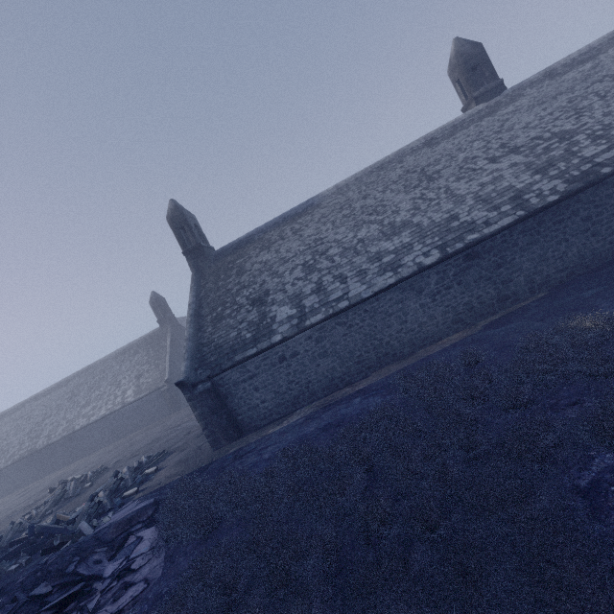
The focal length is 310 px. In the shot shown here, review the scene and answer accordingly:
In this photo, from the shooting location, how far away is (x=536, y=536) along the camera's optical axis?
329 cm

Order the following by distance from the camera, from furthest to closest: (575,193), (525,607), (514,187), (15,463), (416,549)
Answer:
(15,463)
(514,187)
(575,193)
(416,549)
(525,607)

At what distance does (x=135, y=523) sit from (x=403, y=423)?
8.40 meters

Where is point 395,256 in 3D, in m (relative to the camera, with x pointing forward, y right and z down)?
(12.62, 3.65, -2.07)

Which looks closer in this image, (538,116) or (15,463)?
(538,116)

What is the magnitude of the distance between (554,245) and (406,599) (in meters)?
12.7

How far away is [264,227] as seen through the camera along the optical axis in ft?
60.8

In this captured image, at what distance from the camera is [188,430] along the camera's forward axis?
19.2 metres

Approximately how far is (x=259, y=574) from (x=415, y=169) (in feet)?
56.6

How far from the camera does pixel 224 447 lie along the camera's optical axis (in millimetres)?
12570

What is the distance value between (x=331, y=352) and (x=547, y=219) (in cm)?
945

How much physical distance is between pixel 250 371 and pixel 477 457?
30.7 ft

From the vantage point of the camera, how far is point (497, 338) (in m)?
9.61

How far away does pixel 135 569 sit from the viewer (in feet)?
23.4

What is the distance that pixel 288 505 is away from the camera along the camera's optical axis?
640cm

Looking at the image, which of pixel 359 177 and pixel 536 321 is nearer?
pixel 536 321

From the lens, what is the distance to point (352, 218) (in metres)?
15.4

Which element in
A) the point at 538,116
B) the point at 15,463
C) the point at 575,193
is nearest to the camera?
the point at 575,193

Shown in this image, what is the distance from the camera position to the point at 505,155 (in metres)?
13.8

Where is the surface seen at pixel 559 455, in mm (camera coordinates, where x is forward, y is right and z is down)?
(4570, 3763, 2207)

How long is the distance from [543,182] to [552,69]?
10324 millimetres

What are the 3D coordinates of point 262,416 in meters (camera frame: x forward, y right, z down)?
(12.82, -1.86, 4.59)

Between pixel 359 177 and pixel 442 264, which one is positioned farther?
pixel 359 177
